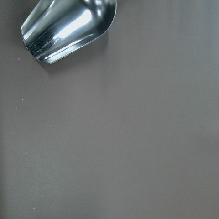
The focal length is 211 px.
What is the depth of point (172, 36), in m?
0.365
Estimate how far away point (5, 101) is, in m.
0.330
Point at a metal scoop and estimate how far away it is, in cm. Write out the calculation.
Location: (67, 27)
Edges: (21, 31), (104, 31)
Size in the image = 104 - 21 = 83 px
Real size ≈ 12.4 cm
Distance = focal length * real size / size in the image = 211 * 12.4 / 83 = 31.5 cm
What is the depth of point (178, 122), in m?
0.381
